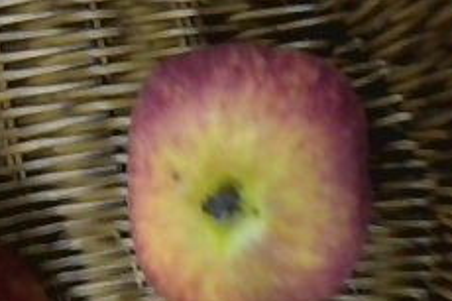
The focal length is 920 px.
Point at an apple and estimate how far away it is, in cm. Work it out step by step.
Pixel: (248, 136)
Opposite edges: (128, 180), (368, 180)
Apparent span = 368 - 128 = 240 px
Actual span ≈ 6.1 cm
Depth = focal length × actual span / apparent span = 920 × 6.1 / 240 = 23.4 cm
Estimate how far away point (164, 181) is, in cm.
22.8
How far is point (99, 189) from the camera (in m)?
0.289
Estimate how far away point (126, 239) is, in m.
0.293
